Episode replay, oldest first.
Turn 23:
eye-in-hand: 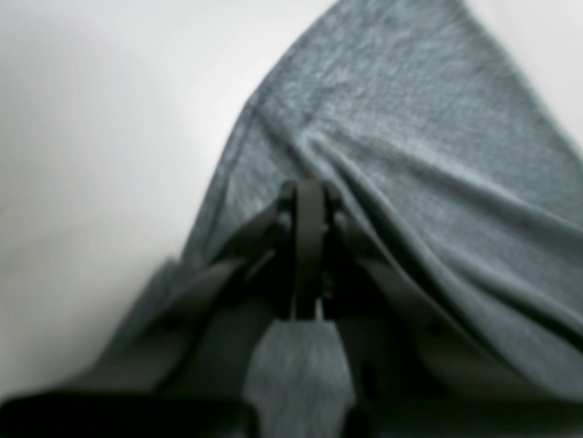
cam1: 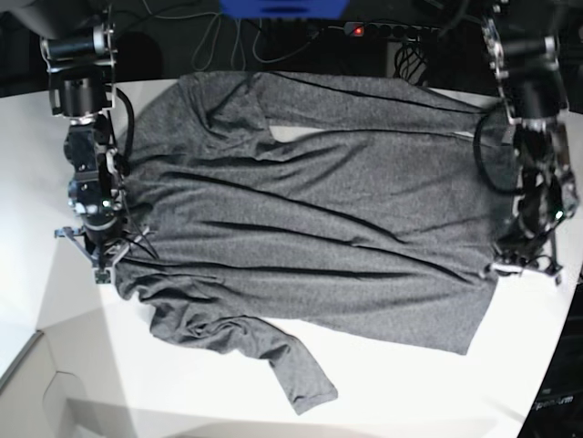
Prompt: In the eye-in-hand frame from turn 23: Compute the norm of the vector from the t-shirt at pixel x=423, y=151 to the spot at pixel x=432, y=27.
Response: 9.3 cm

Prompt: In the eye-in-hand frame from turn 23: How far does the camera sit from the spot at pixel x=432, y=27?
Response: 23.1 cm

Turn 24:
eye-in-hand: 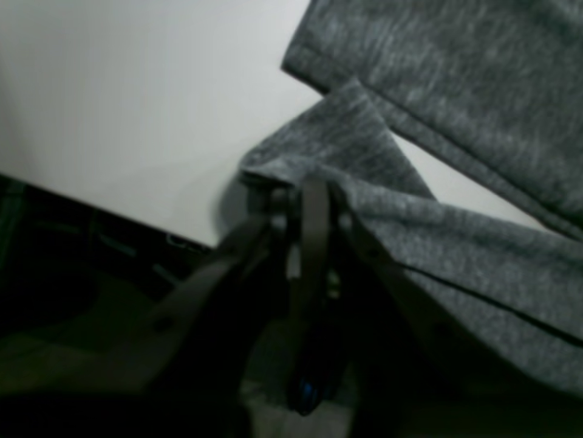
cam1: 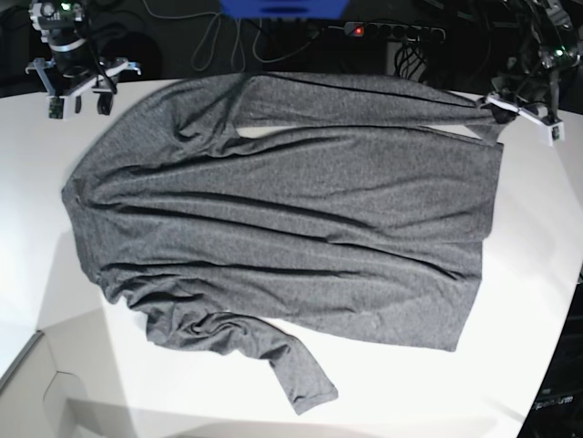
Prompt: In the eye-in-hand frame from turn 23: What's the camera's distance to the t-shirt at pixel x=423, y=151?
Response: 21.5 cm

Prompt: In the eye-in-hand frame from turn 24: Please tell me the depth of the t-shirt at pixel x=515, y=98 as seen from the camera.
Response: 13.3 cm

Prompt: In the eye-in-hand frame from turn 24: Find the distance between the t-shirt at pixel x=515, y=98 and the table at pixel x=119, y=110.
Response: 15.3 cm

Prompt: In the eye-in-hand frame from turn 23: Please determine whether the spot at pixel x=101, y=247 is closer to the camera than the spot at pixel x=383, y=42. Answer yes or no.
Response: yes

